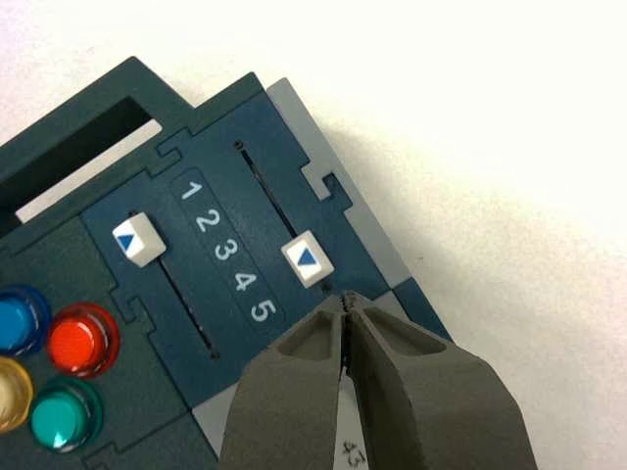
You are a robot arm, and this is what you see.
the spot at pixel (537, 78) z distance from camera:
246 mm
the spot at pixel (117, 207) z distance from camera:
182 mm
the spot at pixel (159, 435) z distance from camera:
176 mm
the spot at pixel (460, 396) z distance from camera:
69 mm
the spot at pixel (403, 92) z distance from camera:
255 mm
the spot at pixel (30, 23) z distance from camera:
289 mm
